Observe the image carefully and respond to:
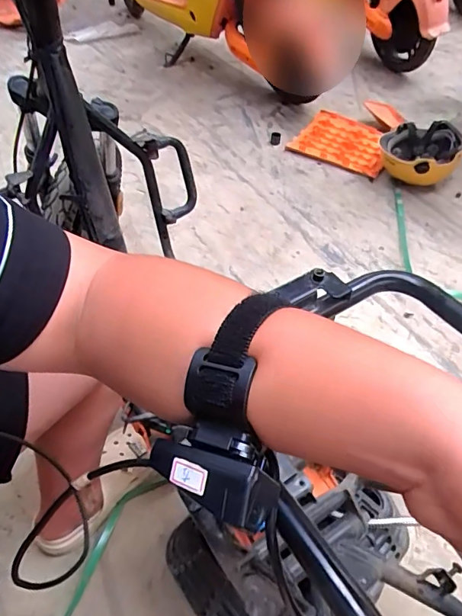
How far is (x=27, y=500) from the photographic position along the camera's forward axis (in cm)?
84.5

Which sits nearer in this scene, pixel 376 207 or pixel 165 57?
pixel 376 207

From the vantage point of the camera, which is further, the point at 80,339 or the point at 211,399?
the point at 80,339

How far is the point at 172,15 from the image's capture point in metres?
1.727

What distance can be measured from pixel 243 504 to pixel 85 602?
2.297ft

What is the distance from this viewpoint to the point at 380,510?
25.04 inches

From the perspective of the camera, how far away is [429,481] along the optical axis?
0.601 feet

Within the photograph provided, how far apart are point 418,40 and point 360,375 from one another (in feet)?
6.476

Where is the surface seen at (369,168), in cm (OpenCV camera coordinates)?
(45.2, -45.7, 148.8)

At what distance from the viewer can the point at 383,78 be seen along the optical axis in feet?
6.141

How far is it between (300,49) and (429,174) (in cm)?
65.6

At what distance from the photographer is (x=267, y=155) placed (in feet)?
5.076

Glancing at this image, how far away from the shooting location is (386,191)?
1.449m

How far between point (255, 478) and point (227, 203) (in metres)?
1.221

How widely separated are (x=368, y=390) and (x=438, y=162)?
1.354 metres

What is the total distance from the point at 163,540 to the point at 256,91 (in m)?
1.574

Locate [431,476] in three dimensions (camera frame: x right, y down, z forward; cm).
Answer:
(7.9, 6.7, 18.0)

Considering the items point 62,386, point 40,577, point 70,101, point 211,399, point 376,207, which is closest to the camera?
point 211,399

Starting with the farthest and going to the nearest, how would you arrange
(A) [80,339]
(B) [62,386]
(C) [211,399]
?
(B) [62,386] > (A) [80,339] > (C) [211,399]

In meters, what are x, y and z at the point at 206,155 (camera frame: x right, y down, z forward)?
(-0.079, -0.497, 1.491)

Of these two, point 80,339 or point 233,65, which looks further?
point 233,65

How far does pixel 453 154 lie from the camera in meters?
1.326

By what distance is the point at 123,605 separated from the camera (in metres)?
0.752
